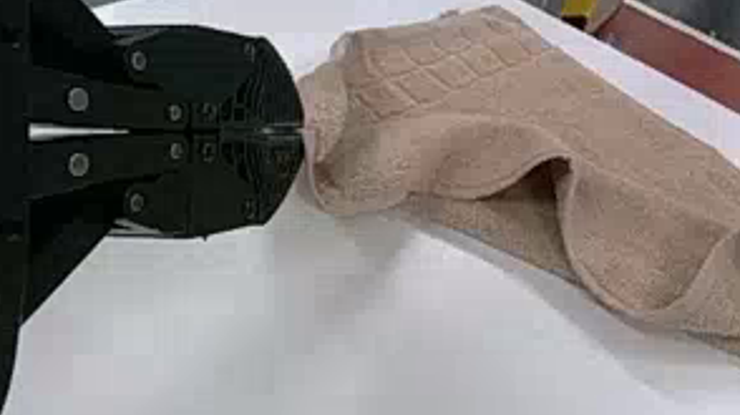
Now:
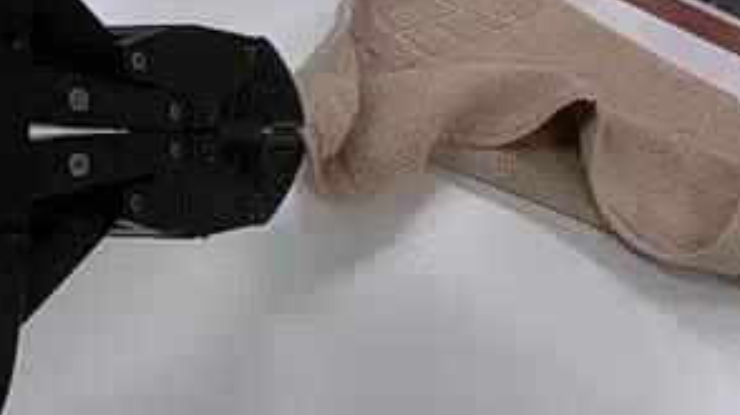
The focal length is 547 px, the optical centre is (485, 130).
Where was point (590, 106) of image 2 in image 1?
[564, 163]
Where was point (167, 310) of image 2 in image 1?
[154, 351]
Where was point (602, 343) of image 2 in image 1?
[568, 394]
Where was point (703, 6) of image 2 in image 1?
[704, 37]
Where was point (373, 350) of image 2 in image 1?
[348, 396]
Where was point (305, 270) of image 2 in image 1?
[288, 314]
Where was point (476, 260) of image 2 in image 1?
[452, 308]
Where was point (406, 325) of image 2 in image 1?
[381, 372]
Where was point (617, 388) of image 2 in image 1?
out of view
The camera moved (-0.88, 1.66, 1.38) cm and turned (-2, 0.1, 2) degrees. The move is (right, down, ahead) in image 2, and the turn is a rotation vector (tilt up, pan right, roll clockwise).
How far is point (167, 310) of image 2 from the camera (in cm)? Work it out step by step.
Same point in image 1: (154, 351)
Lens distortion: small
With the camera's turn undone = (154, 351) rotated by (2, -0.1, -2) degrees = (165, 341)
Shift in y = 341 - 310 = 31 px
Pixels from centre = 341 - 130 = 211 px
Depth = (focal length · move down - pixels from centre · move ahead) / shift = (547 · 1.66 - 211 · 1.38) / 31 = (908.02 - 291.18) / 31 = 616.84 / 31 = 19.9 cm
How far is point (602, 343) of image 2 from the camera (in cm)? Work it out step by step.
Same point in image 1: (568, 394)
Lens distortion: small
With the camera's turn undone = (568, 394) rotated by (2, -0.1, -2) degrees = (574, 368)
Shift in x = 574 - 602 = -28 px
Pixels from centre = 574 - 485 = 89 px
Depth = (focal length · move right - pixels from centre · move ahead) / shift = (547 · (-0.88) - 89 · 1.38) / (-28) = (-481.36 - 122.82) / (-28) = -604.18 / (-28) = 21.6 cm
